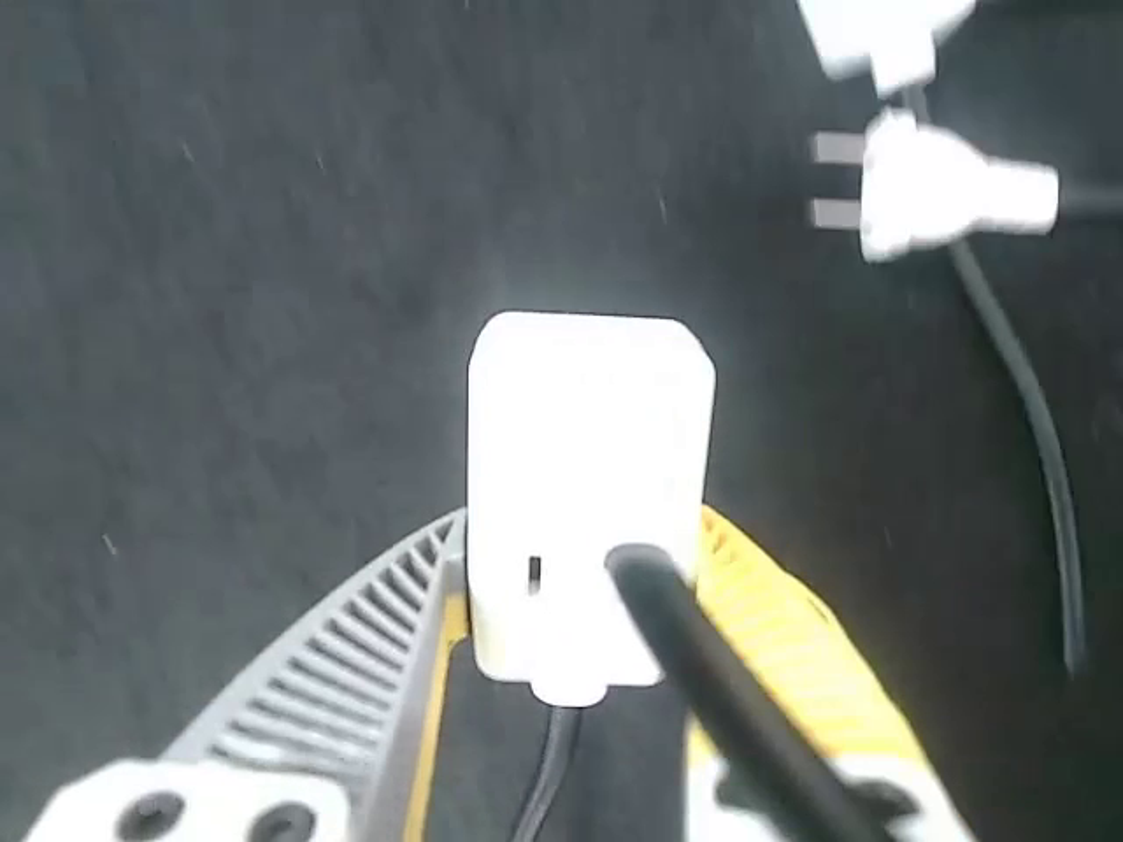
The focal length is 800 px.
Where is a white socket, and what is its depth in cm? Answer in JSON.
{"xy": [588, 456], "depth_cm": 10.4}
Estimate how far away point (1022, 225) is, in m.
0.170
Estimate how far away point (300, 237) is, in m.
0.186
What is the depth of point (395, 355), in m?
0.186
